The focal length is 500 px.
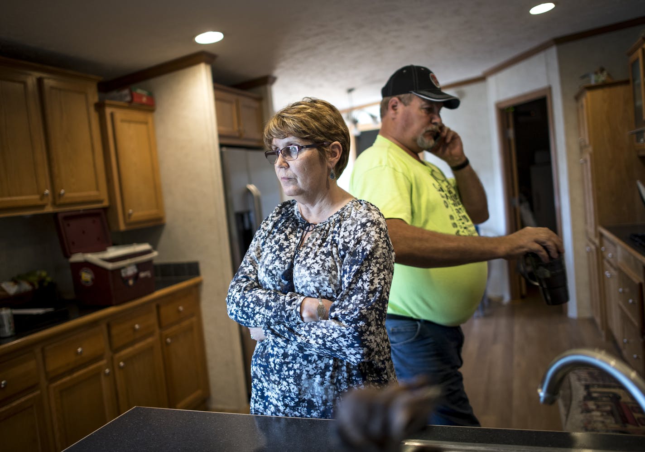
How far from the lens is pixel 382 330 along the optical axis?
111cm

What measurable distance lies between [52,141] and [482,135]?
4.44m

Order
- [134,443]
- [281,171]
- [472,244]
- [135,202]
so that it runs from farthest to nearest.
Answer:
[135,202]
[472,244]
[281,171]
[134,443]

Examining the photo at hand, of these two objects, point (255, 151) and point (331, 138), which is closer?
point (331, 138)

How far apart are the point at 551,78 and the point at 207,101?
10.1ft

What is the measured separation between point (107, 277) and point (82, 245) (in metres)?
0.37

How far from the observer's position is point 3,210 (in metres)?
2.54

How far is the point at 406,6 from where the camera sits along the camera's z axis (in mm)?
3004

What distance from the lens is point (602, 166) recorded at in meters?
3.85

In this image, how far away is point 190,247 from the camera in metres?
3.57

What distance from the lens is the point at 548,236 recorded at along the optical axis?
140 cm

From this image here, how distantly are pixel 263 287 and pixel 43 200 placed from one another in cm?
208

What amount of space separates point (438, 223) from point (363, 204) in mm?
505

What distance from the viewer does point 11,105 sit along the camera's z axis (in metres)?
2.63

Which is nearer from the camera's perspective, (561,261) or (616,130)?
(561,261)

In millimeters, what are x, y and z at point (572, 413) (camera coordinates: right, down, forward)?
(1357, 1020, 2719)

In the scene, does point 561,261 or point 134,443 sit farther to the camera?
point 561,261

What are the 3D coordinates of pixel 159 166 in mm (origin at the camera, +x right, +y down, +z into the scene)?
(-1169, -426, 3582)

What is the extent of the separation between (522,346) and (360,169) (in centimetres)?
300

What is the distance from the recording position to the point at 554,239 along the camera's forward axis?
1392 millimetres

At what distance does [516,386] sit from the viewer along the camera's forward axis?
3242mm

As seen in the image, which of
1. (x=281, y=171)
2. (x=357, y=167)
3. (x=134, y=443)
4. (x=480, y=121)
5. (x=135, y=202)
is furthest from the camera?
(x=480, y=121)

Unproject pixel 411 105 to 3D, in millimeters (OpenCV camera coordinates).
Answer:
(316, -427, 1771)
